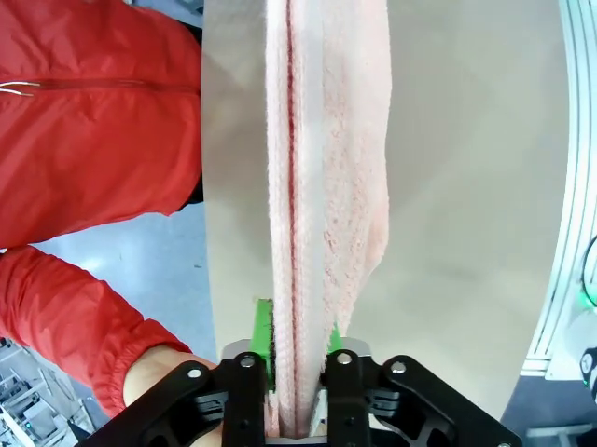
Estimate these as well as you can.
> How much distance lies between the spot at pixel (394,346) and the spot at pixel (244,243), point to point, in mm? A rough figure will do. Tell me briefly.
Roughly 314 millimetres in a straight line.
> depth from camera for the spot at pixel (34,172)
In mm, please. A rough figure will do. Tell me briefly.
About 320 millimetres from the camera.
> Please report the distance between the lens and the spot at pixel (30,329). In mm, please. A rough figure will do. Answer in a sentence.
That's 312 millimetres.
